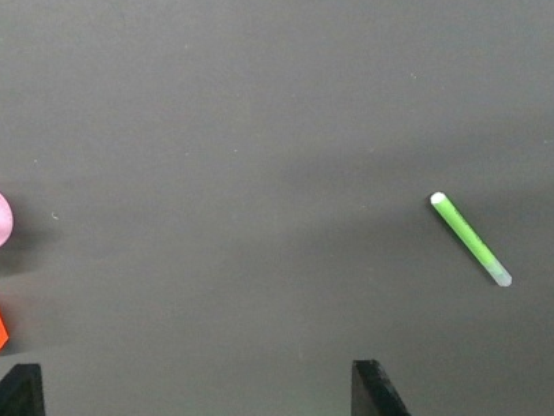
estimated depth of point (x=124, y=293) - 23.1 inches.
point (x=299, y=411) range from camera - 25.5 inches.
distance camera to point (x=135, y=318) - 23.5 inches.
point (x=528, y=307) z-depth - 24.1 inches.
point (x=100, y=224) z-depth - 22.0 inches.
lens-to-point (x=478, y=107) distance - 21.1 inches.
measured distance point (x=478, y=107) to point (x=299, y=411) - 15.8 inches.
